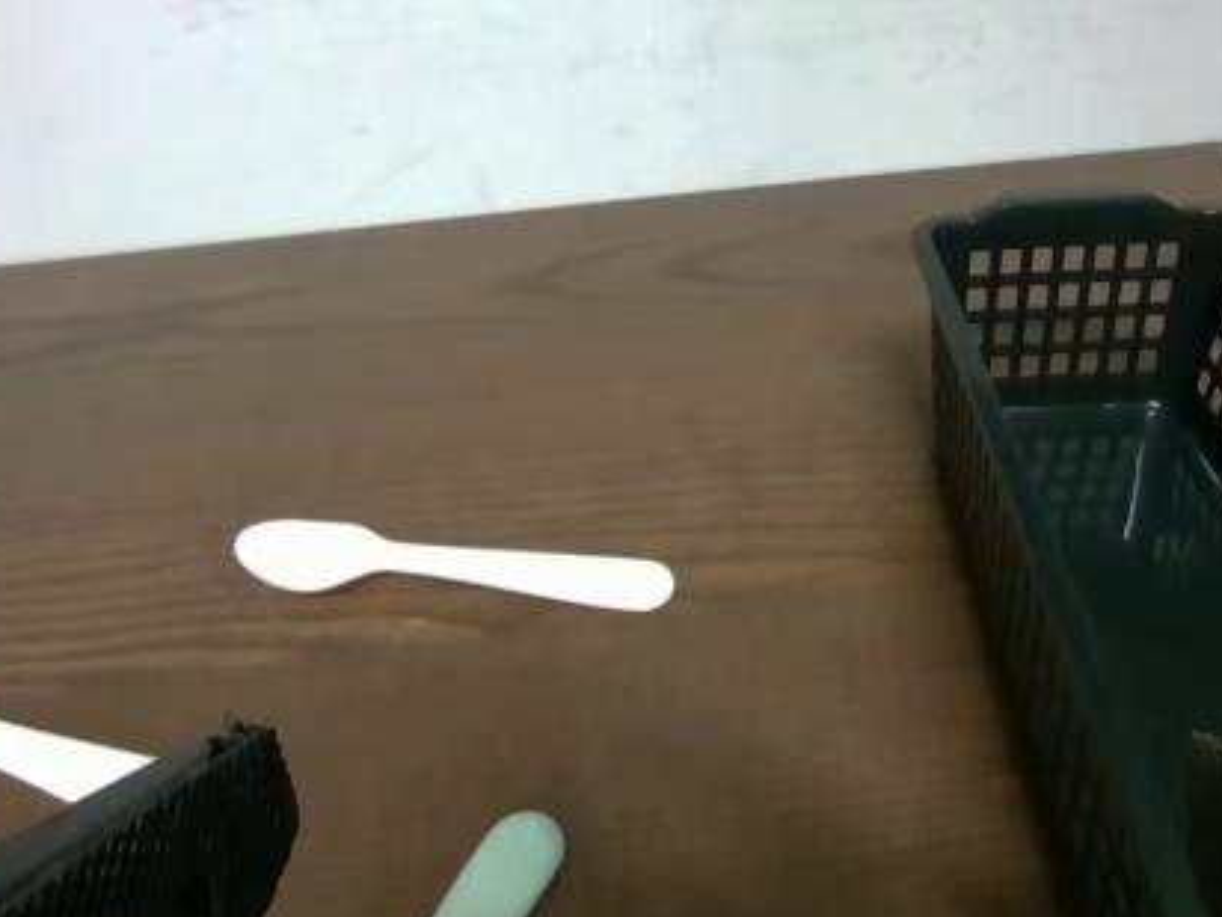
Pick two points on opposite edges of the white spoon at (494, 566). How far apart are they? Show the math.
Actual size ≈ 16.6 cm
Edge pixels: (235, 552), (670, 577)
Size in pixels = √((670 - 235)² + (577 - 552)²) = 436 px
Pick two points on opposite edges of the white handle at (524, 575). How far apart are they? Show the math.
Actual size ≈ 10.7 cm
Edge pixels: (385, 564), (672, 588)
Size in pixels = √((672 - 385)² + (588 - 564)²) = 288 px
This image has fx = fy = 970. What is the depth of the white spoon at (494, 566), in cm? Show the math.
Distance from the camera = focal length · actual size / size in pixels = 970 · 16.6 / 436 = 36.9 cm
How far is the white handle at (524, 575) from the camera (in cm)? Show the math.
Distance from the camera = focal length · actual size / size in pixels = 970 · 10.7 / 288 = 36.0 cm
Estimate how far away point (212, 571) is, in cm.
35.5
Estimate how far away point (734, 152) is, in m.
0.595
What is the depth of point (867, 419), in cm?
40.9
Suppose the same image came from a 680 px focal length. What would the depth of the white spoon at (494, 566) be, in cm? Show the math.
Distance from the camera = focal length · actual size / size in pixels = 680 · 16.6 / 436 = 25.9 cm
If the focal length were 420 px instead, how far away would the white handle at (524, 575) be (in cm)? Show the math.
Distance from the camera = focal length · actual size / size in pixels = 420 · 10.7 / 288 = 15.6 cm
